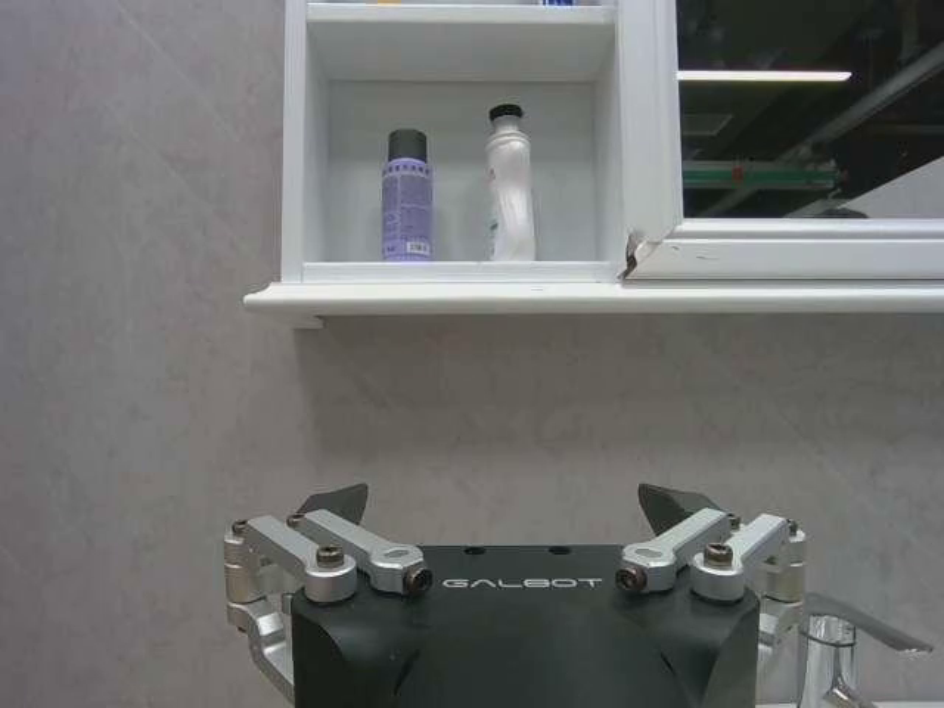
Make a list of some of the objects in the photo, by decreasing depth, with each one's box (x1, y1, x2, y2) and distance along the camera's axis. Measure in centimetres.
white wall cabinet: [245, 0, 944, 326], 56.4 cm
white tube: [487, 105, 535, 261], 49.6 cm
purple bottle: [382, 128, 432, 261], 49.1 cm
chrome faucet: [798, 593, 934, 708], 46.5 cm

